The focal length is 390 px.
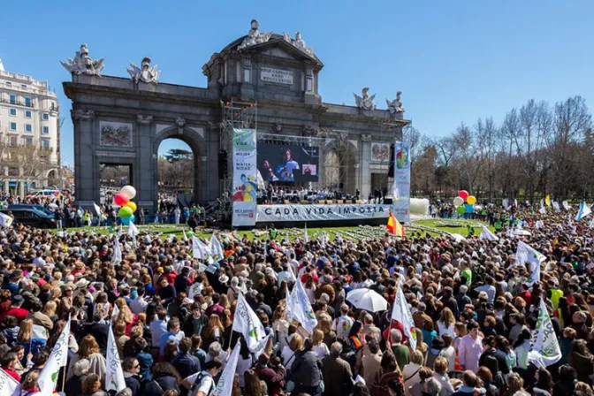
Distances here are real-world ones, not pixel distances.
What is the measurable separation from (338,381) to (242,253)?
8419 millimetres

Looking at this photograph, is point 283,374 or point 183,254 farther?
point 183,254

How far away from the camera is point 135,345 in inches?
214

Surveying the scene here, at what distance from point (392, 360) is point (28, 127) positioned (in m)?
92.3

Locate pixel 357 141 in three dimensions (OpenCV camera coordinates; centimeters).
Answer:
(660, -611, 4294)

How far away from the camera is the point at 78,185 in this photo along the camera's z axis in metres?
30.9

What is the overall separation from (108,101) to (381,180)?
94.1 feet

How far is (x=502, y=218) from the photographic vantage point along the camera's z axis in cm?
3158

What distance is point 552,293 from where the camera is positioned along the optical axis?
8.90 meters

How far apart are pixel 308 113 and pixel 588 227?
23985 millimetres

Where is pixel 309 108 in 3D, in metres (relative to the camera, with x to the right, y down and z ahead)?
(1.23, -8.59, 37.75)

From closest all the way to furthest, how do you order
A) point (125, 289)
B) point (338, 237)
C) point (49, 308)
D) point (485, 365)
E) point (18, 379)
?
point (18, 379) → point (485, 365) → point (49, 308) → point (125, 289) → point (338, 237)

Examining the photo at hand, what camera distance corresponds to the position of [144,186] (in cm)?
3297

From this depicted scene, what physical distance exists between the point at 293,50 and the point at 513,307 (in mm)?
33635

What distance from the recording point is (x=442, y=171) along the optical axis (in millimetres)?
74938

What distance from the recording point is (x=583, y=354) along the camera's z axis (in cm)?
556

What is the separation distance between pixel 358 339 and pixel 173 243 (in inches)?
423

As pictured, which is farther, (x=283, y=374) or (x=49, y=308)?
(x=49, y=308)

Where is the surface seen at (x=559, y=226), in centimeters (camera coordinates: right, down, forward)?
(1566, 171, 2347)

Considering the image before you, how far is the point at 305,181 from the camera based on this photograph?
36719 millimetres

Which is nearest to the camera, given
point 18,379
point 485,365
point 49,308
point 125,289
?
point 18,379

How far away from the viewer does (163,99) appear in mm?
33438

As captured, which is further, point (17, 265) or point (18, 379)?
point (17, 265)
